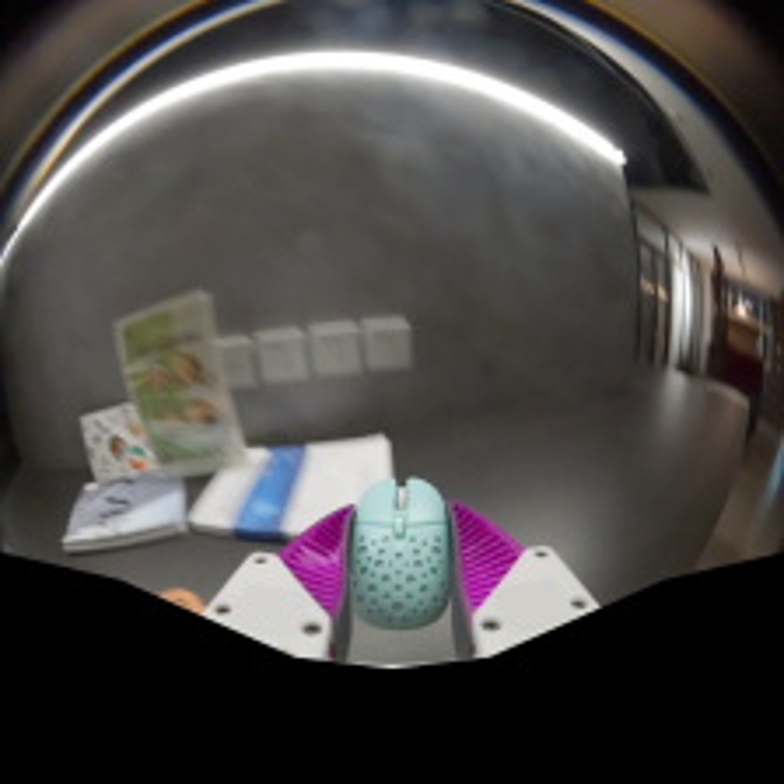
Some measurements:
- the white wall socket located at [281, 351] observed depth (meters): 0.556
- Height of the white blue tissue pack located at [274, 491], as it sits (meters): 0.031
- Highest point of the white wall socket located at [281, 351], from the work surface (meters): 0.240
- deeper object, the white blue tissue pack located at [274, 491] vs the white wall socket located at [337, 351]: white wall socket
